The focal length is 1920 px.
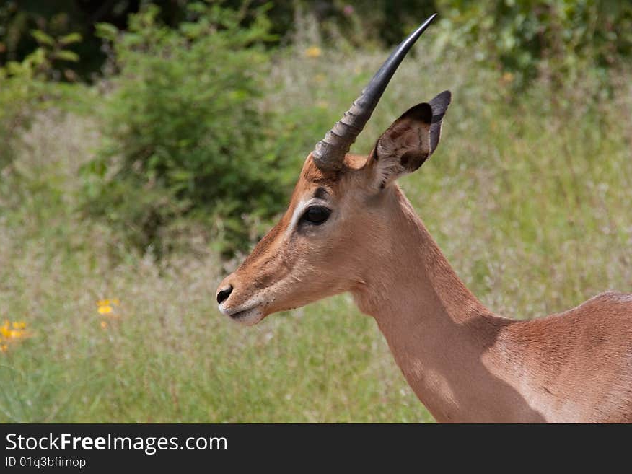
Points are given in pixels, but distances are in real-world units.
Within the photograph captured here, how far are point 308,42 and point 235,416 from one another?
15.7 metres

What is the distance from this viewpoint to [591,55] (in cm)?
1581

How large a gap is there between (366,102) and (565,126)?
9.20 metres

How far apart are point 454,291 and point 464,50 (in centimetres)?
1196

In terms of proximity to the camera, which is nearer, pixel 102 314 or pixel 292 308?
pixel 292 308

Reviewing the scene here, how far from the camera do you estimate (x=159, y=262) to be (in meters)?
13.0

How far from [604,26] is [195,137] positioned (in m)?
4.08

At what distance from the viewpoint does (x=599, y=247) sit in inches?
415

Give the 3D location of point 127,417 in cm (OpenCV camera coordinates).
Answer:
(-88, 84, 894)

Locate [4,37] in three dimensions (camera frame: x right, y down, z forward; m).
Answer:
(-4.02, -2.57, 24.76)

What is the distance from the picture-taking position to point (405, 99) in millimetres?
16985

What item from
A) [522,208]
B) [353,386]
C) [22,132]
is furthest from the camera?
[22,132]

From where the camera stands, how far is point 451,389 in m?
5.93

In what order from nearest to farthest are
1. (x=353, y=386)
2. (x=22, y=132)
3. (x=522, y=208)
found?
(x=353, y=386) → (x=522, y=208) → (x=22, y=132)

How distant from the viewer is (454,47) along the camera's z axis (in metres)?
18.7

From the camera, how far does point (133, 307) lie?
9.98m

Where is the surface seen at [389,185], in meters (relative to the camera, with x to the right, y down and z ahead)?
(0.24, -0.17, 6.20)

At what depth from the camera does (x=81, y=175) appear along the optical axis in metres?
14.2

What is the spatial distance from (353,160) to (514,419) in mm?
1123

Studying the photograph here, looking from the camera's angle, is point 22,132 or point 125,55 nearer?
point 125,55

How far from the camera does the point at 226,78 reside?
554 inches

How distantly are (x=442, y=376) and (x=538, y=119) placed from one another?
9883mm

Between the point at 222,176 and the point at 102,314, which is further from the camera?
the point at 222,176
